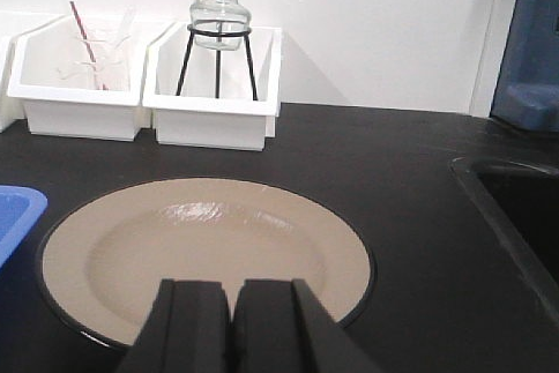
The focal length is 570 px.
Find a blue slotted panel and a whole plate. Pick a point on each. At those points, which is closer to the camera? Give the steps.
Blue slotted panel: at (558, 16), depth ≈ 76.4 cm
Whole plate: at (206, 247), depth ≈ 43.4 cm
Comparison: 43.4 < 76.4
Answer: whole plate
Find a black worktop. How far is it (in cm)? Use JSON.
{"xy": [408, 178], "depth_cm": 63.0}
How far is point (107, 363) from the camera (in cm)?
35.7
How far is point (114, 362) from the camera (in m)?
0.358
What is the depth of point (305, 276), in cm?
40.0
